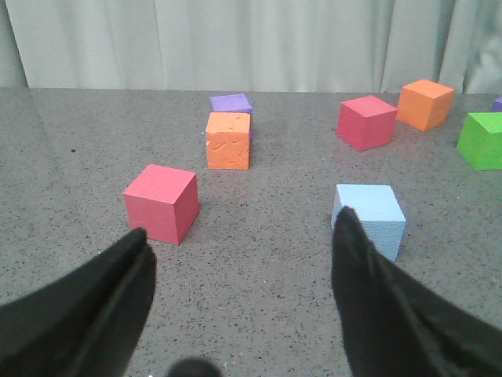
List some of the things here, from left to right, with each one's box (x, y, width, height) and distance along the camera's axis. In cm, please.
- red cube: [123, 164, 76, 81], 40.0 cm
- orange cube: [206, 112, 45, 58], 52.4 cm
- purple cube: [210, 93, 44, 48], 60.1 cm
- light blue cube: [331, 184, 75, 78], 38.9 cm
- red cube: [336, 96, 61, 55], 56.6 cm
- orange cube: [396, 79, 59, 52], 62.8 cm
- green cube: [457, 112, 45, 58], 54.1 cm

